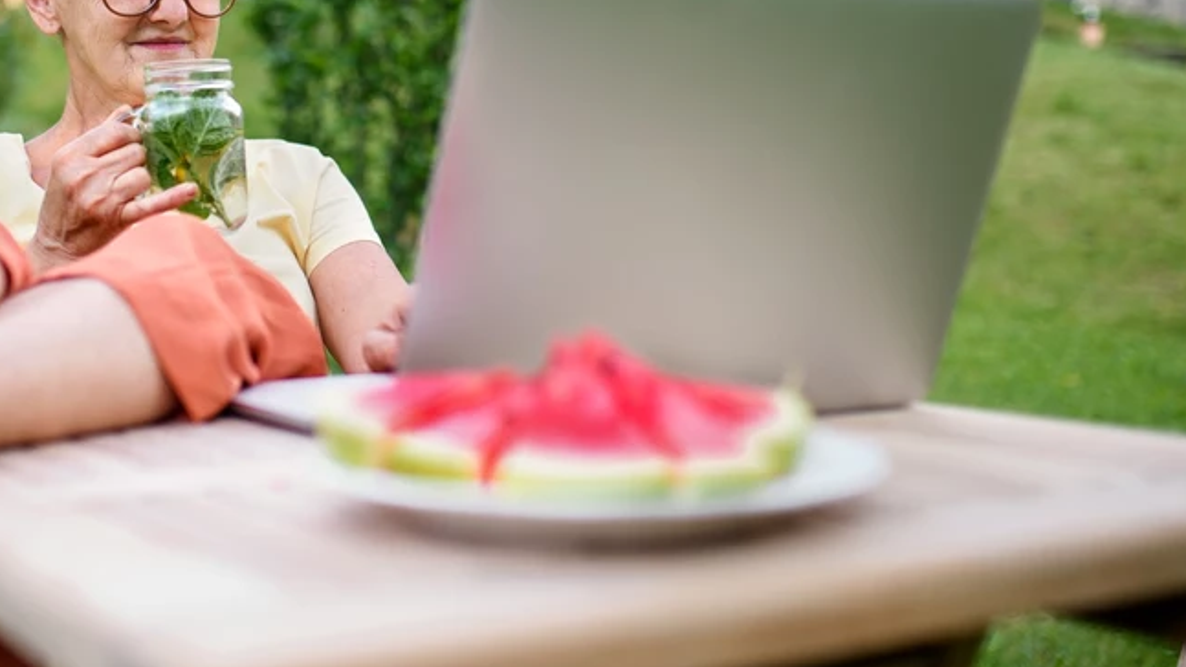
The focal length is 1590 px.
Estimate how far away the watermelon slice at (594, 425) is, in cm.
86.7
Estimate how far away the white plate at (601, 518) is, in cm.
83.0
